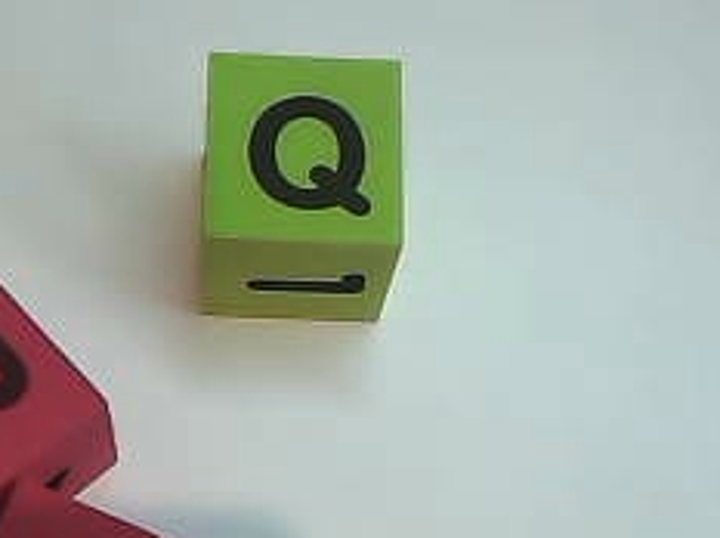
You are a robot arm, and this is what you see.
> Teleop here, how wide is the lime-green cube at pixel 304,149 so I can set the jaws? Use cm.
About 4.9cm
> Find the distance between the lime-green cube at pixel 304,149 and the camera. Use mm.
About 350mm
